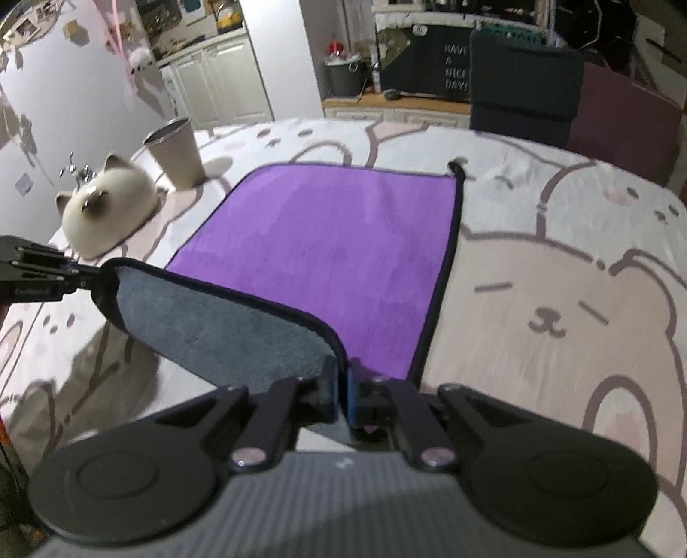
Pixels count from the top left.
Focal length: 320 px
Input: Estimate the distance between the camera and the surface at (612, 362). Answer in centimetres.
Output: 19.0
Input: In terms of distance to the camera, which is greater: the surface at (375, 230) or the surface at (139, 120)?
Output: surface at (139, 120)
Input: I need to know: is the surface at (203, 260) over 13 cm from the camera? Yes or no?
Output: yes
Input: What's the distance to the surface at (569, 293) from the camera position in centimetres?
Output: 23.7
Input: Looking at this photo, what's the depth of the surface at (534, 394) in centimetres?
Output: 19.5
